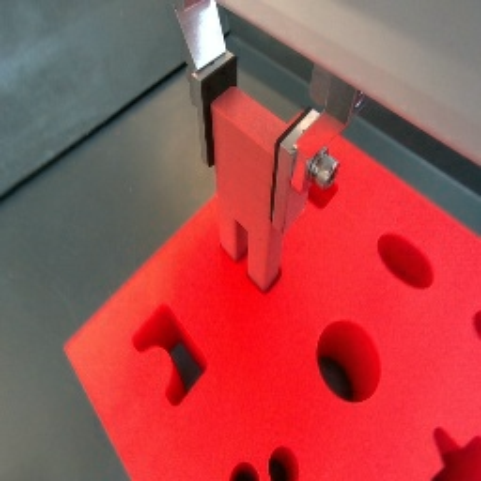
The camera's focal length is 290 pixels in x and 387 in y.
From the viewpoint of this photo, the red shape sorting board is 0.181 meters away.
